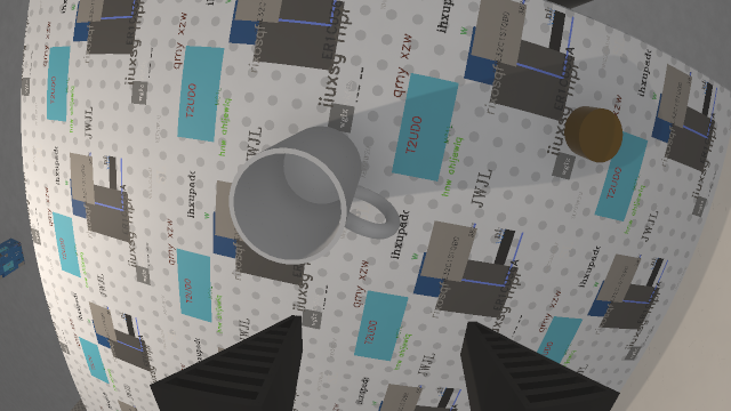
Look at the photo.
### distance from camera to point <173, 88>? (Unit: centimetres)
30.0 cm.

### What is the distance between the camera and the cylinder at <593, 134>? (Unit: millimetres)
262 mm.

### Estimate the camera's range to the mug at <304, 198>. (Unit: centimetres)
32.1 cm.

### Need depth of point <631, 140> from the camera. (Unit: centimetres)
28.7 cm.

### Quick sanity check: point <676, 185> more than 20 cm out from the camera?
Yes.

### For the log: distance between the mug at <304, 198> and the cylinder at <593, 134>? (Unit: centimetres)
25.4 cm.

